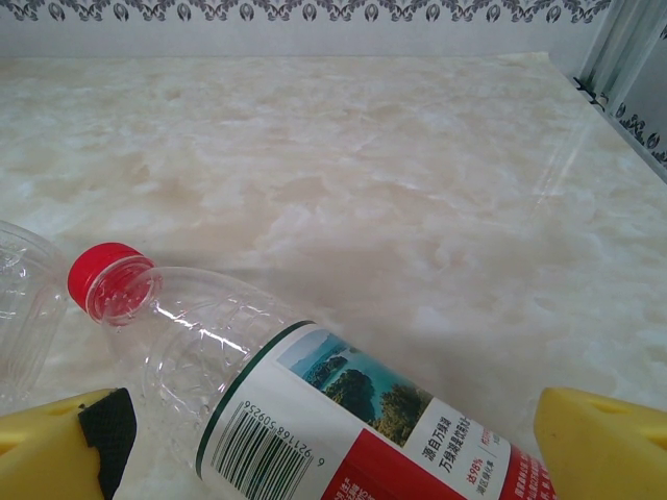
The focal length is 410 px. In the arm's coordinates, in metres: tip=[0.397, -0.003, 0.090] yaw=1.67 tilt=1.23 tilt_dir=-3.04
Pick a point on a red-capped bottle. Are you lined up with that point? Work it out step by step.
Red-capped bottle: pixel (293, 406)
Going straight down, the gripper lands at: (336, 435)
Gap right in the picture ≈ -0.011 m
Gap up in the picture ≈ 0.007 m
Picture right, in the arm's axes = (cos(yaw), sin(yaw)) = (cos(1.67), sin(1.67)) = (-0.099, 0.995)
Picture up, in the arm's axes = (-sin(yaw), cos(yaw)) = (-0.995, -0.099)
Move = gap right × picture right + gap up × picture up = -0.011 × (-0.099, 0.995) + 0.007 × (-0.995, -0.099) = (-0.006, -0.012) m
New position = tip + move = (0.397, -0.003) + (-0.006, -0.012) = (0.391, -0.015) m
Distance to move = √((-0.006)² + (-0.012)²) = 0.013 m
Lined up (within 0.02 m)? 0.013 < 0.02, so yes
